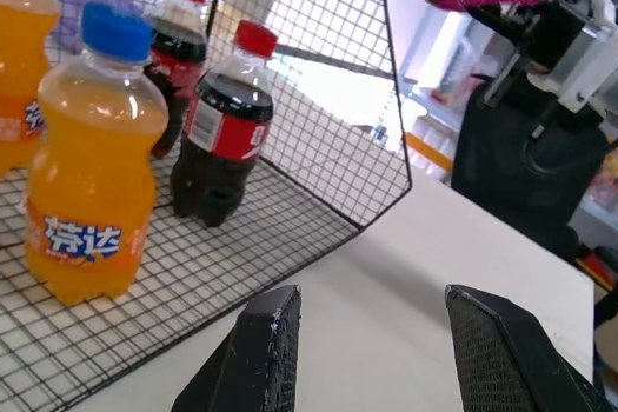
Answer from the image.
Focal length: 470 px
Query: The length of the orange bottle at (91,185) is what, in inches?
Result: Somewhere around 6.0 inches.
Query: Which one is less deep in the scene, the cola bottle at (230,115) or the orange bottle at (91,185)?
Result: the orange bottle
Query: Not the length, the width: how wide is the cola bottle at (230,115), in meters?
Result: Best guess: 0.057 meters.
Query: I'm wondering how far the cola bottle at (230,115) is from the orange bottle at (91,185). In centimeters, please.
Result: Looks like 12.7 centimeters.
